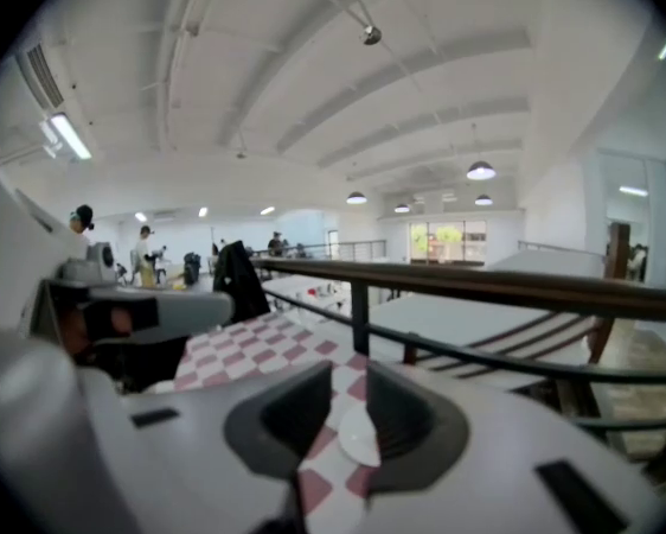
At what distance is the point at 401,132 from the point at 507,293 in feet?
14.67

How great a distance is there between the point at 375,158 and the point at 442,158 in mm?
1842

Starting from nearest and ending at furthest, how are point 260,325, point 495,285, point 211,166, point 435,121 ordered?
point 495,285, point 260,325, point 435,121, point 211,166

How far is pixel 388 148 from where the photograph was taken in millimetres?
4042

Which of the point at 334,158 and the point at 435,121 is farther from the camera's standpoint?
the point at 334,158

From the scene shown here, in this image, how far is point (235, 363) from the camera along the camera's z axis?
0.50m

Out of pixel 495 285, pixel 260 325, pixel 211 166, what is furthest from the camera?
pixel 211 166

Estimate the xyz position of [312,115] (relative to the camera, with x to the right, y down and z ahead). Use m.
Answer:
(-0.465, -3.101, 3.061)

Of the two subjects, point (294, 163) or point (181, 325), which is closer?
point (181, 325)

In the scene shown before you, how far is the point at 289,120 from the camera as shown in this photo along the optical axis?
308.6 cm

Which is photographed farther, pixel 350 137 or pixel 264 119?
pixel 350 137

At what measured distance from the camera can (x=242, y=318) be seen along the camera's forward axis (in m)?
0.89

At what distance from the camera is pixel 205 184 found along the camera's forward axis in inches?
146.58

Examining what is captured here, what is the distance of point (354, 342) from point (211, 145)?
5.03 metres

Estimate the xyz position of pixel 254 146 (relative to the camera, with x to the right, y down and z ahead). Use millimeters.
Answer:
(-1948, -2940, 3762)

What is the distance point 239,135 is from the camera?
3073mm

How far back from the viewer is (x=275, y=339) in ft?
2.13

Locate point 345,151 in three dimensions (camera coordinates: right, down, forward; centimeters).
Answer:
(29.9, -311.9, 435.2)

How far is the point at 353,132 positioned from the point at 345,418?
15.856 ft

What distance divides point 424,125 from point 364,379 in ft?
14.83

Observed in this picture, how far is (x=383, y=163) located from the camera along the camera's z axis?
15.862 ft

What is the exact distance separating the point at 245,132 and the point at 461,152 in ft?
16.54

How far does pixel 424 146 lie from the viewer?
12.116ft
